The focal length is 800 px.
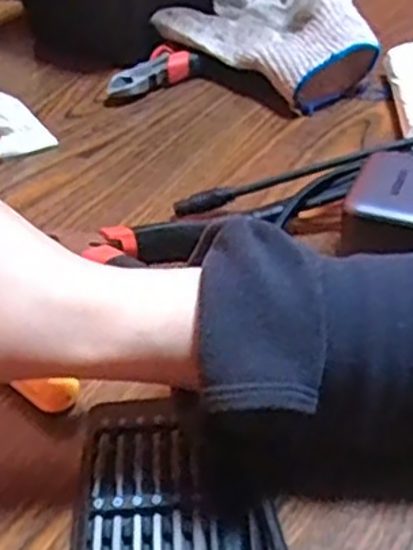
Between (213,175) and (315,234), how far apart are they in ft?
0.260

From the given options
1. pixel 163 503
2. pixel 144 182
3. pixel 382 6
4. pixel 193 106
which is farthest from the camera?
pixel 382 6

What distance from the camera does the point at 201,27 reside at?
54.7 cm

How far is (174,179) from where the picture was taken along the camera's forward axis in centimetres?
46.9

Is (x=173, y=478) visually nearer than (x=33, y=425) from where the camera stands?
Yes

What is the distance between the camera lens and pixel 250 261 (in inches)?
10.48

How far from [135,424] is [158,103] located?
280 millimetres

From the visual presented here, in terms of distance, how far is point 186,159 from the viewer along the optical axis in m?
0.485

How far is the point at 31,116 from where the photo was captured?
0.518m

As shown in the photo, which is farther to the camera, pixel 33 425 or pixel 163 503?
pixel 33 425

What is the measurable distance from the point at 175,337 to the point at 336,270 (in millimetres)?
59

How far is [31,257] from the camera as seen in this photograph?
266 mm

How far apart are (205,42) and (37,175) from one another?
0.158 meters

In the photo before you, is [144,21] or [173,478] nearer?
[173,478]

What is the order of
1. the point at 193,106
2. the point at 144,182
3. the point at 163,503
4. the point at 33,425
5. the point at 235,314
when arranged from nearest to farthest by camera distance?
the point at 235,314, the point at 163,503, the point at 33,425, the point at 144,182, the point at 193,106

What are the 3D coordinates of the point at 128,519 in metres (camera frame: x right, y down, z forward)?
(-0.027, 0.084, 0.286)

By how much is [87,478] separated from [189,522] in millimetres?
43

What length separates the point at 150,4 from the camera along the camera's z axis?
0.546 metres

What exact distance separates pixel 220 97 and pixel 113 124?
7.8 cm

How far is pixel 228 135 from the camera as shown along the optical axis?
1.647 ft

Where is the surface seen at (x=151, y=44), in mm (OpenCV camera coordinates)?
(-40, -167, 566)

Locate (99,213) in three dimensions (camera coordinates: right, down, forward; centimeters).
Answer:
(-6.0, -3.4, 44.6)

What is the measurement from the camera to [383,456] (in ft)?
0.961
